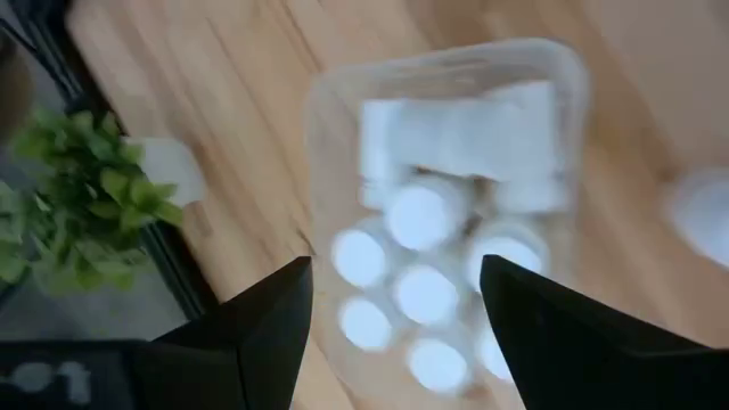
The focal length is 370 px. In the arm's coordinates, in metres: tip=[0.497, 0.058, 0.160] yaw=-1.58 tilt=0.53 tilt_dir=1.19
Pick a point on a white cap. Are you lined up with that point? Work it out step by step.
White cap: pixel (436, 360)
Where the gripper would land: (472, 220)
Offset right in the image ≈ -0.016 m
Offset up in the image ≈ -0.083 m
Image right, in the arm's axes = (cos(yaw), sin(yaw)) = (cos(-1.58), sin(-1.58)) = (-0.009, -1.000)
Image up, in the arm's axes = (-sin(yaw), cos(yaw)) = (1.000, -0.009)
Move = offset right × image right + offset up × image up = -0.016 × (-0.009, -1.000) + (-0.083) × (1.000, -0.009) = (-0.083, 0.017) m
New position = tip + move = (0.497, 0.058) + (-0.083, 0.017) = (0.414, 0.075) m
Length of the move = √((-0.083)² + 0.017²) = 0.085 m
Lined up (within 0.02 m)? 0.085 ≥ 0.02, so no
